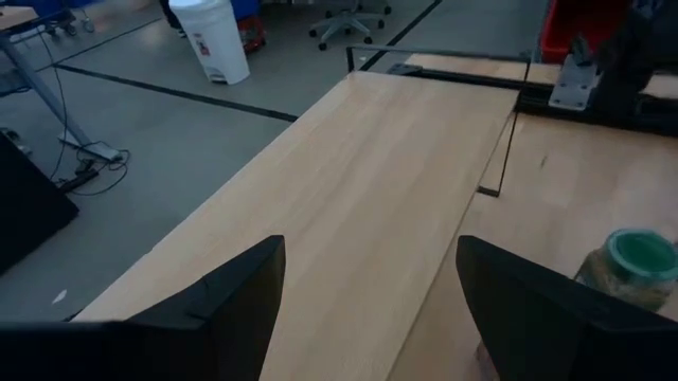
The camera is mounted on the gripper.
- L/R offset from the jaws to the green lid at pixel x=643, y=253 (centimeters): right 20.7
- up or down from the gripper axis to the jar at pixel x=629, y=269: down
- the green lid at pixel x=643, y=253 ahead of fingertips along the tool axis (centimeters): 11.9
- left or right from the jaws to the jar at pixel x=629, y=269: right
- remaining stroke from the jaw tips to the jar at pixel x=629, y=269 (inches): 4.2
